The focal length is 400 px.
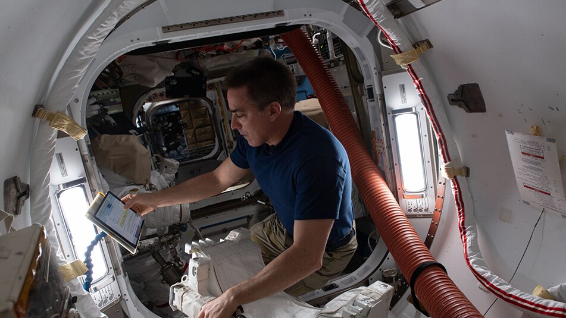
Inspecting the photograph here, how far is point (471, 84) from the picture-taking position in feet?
7.89

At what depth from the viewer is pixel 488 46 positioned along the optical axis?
7.03 ft

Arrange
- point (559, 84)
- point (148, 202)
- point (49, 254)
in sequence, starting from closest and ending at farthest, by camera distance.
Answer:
point (49, 254)
point (559, 84)
point (148, 202)

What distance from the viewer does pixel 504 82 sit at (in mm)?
2163

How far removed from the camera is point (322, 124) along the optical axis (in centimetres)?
479

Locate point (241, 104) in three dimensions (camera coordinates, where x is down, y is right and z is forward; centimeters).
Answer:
(-36, -28, 265)

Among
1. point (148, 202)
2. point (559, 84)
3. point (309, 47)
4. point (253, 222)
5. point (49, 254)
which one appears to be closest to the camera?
point (49, 254)

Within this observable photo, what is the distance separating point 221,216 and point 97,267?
257cm

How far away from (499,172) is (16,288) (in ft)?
8.33

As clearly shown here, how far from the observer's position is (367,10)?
2356mm

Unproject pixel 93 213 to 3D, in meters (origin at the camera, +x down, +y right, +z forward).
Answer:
(0.33, -1.14, 2.35)

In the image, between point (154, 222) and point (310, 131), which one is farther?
point (154, 222)

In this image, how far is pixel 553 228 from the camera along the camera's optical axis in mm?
2157

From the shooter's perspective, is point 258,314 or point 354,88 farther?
point 354,88

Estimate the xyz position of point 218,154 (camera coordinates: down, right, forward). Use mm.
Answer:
(-68, -1093, 6620)

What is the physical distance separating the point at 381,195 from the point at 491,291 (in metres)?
1.23

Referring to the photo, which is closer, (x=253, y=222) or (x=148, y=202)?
(x=148, y=202)

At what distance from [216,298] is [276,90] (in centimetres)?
136

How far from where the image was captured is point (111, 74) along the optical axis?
14.8 ft

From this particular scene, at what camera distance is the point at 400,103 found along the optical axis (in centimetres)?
336

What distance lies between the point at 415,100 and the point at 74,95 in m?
2.60

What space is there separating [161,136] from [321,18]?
4.11 meters

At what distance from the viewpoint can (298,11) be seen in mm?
3126
